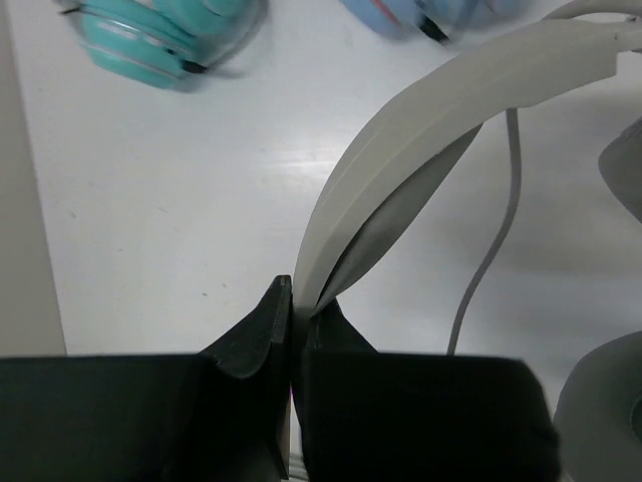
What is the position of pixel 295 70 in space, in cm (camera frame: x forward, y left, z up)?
(31.9, 2.1, 14.1)

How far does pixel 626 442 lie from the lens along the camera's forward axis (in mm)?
146

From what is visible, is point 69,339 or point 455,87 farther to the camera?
point 69,339

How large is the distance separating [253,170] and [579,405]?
0.28 metres

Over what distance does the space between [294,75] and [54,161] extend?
11.59 inches

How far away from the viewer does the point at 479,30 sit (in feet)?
0.89

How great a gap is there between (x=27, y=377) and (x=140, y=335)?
0.45m

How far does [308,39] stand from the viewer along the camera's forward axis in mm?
310

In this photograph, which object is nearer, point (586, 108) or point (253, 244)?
point (586, 108)

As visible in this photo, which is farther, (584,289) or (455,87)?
(584,289)

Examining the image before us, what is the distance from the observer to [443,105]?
0.271ft

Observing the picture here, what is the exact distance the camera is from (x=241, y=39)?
32.9 centimetres

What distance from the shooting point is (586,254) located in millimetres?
274

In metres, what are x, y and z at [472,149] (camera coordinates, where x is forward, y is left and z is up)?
(0.286, -0.111, 0.070)

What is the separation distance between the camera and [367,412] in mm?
32

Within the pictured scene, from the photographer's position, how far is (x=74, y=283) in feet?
1.49

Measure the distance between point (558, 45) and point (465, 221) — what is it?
23.1 cm
